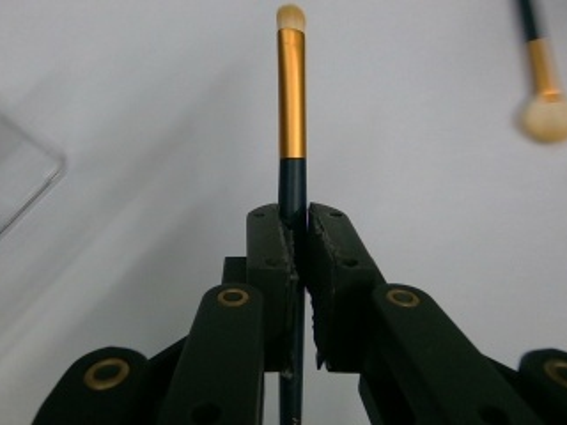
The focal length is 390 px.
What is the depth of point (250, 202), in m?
0.171
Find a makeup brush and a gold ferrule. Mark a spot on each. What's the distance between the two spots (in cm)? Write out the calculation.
Makeup brush: pixel (551, 123), depth ~ 18.6 cm
Gold ferrule: pixel (289, 38), depth ~ 8.9 cm
Difference in the image plane ~ 13.7 cm
Depth difference = 18.6 - 8.9 = 9.7 cm
Straight-line distance = sqrt(difference in the image plane**2 + depth difference**2) = sqrt(13.7**2 + 9.7**2) = 16.8 cm
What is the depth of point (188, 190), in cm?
17.1
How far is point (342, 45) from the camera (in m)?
0.192
